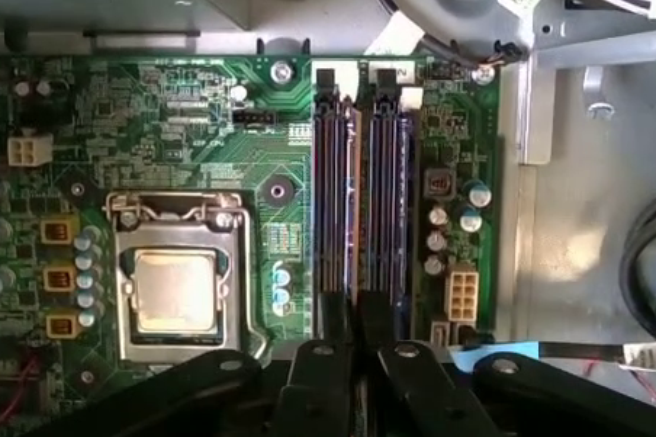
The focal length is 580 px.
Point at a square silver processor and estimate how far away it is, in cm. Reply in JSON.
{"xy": [176, 278], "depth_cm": 21.3}
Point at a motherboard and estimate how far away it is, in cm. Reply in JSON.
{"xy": [71, 225], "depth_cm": 21.2}
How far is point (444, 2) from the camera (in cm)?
21.3
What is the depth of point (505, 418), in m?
0.10
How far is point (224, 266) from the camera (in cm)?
21.3
